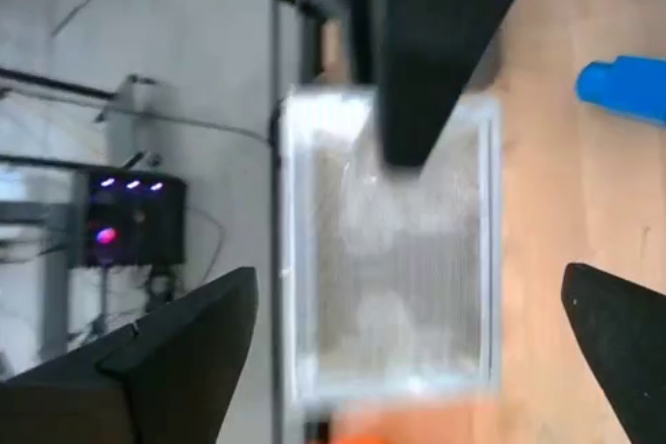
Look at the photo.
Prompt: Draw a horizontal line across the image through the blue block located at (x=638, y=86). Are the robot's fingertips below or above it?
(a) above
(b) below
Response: b

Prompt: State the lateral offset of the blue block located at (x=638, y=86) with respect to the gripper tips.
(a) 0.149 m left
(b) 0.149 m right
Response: b

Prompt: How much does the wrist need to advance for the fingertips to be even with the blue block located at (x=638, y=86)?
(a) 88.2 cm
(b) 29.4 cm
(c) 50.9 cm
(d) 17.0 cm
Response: d

